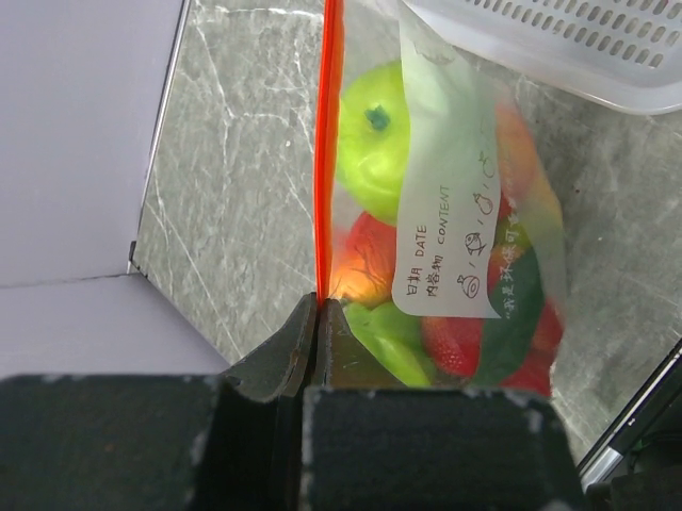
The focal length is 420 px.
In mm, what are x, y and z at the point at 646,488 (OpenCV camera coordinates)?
(168, 126, 226)

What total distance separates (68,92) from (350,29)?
59.6cm

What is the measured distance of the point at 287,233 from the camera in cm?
52.8

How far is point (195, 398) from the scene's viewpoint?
0.033 m

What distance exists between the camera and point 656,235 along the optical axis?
1.007 ft

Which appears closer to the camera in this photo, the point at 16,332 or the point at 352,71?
the point at 352,71

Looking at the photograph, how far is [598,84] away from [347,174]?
0.242 meters

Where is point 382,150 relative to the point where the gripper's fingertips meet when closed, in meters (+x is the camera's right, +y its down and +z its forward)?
(0.023, -0.061, 0.019)

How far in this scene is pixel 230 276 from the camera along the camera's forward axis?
0.599 metres

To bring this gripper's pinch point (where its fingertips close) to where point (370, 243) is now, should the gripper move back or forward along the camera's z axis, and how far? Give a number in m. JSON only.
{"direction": "forward", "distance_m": 0.022}

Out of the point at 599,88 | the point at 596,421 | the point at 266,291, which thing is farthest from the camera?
the point at 266,291

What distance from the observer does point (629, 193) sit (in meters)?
0.315

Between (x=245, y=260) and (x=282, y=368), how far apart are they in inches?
19.96

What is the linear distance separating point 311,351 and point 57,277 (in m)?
0.764

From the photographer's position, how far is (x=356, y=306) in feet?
0.561

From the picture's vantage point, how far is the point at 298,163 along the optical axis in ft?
1.664

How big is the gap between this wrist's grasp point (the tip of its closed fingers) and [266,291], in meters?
0.418

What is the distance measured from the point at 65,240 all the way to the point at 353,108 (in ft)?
2.266

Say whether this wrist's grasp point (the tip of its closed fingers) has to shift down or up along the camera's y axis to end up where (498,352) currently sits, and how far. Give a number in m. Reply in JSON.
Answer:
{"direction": "down", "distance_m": 0.029}

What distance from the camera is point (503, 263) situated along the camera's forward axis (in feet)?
0.656

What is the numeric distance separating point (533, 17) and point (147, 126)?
604 mm

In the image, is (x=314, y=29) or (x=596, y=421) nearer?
(x=596, y=421)

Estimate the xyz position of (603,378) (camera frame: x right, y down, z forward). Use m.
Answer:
(0.214, 0.097, 0.334)

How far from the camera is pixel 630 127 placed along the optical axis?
312mm

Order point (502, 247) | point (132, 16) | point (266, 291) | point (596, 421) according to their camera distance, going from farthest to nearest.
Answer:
point (132, 16) → point (266, 291) → point (596, 421) → point (502, 247)

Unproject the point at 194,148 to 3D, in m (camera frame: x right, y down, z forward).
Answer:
(-0.219, -0.166, 0.628)

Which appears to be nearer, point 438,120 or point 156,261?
point 438,120
